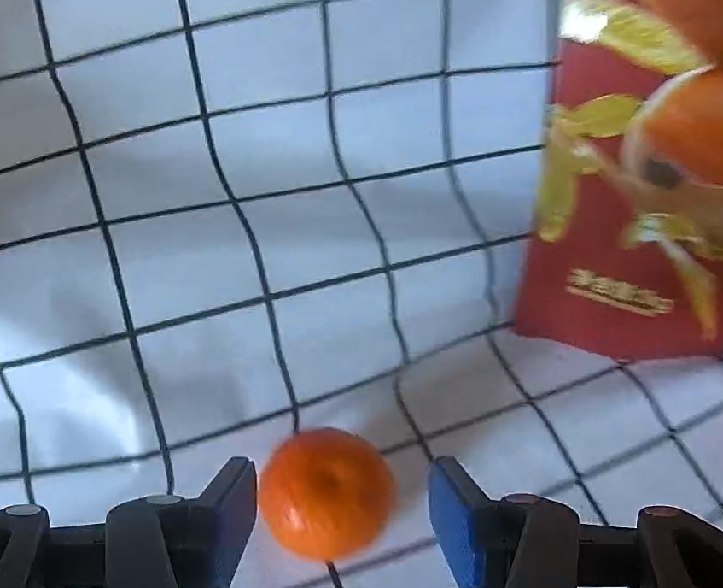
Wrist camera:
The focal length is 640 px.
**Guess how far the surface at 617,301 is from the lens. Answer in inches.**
Looks like 9.3 in.

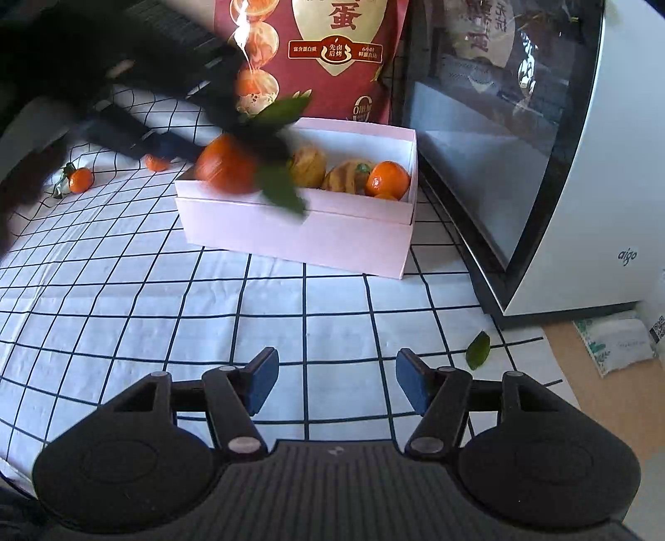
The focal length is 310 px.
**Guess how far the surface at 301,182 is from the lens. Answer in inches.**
Looks like 11.1 in.

